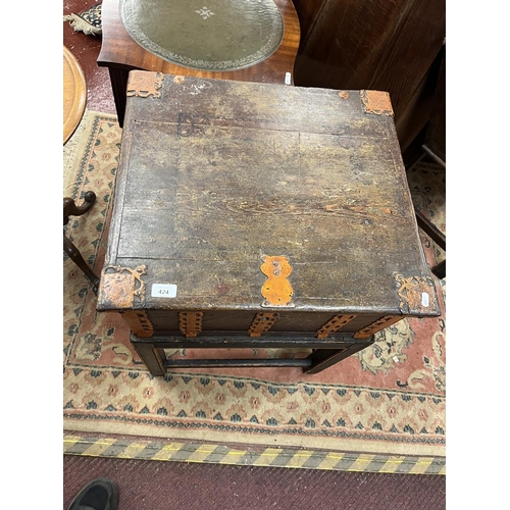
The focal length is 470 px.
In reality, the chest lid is 65.8 cm wide.
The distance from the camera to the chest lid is 102.6 cm.
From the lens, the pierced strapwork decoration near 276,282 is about 94.8 cm away.
